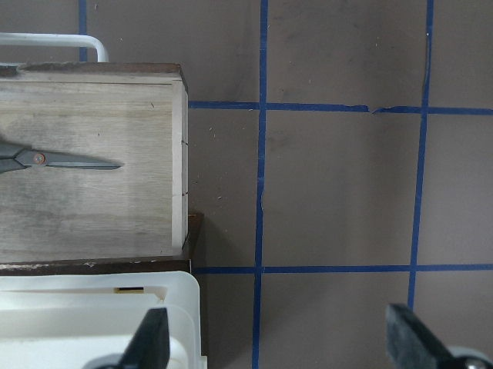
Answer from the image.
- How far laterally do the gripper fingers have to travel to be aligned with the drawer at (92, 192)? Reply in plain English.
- The side-to-side move that centers the gripper on the drawer at (92, 192) is 17.7 cm left.
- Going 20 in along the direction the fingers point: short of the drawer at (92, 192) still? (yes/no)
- no
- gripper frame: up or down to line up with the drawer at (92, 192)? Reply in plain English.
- To aim directly at the drawer at (92, 192), the end effector must shift, in its own frame, up.
